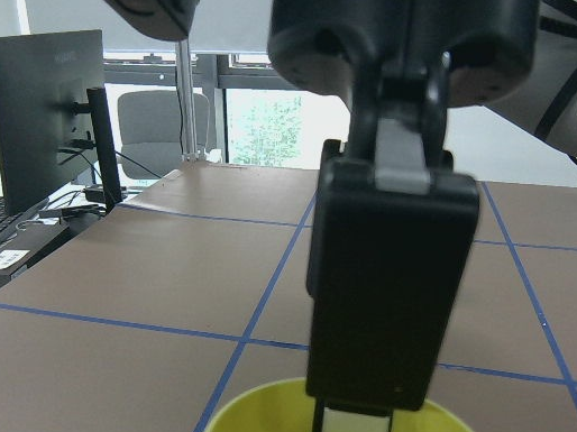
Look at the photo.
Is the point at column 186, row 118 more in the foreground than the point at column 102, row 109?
no
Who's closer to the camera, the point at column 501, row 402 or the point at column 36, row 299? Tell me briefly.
The point at column 501, row 402.
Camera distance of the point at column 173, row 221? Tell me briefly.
About 105.8cm from the camera.
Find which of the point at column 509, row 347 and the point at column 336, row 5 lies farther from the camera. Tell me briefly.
the point at column 509, row 347
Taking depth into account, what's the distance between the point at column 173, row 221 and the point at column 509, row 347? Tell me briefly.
Estimated: 66.8cm.
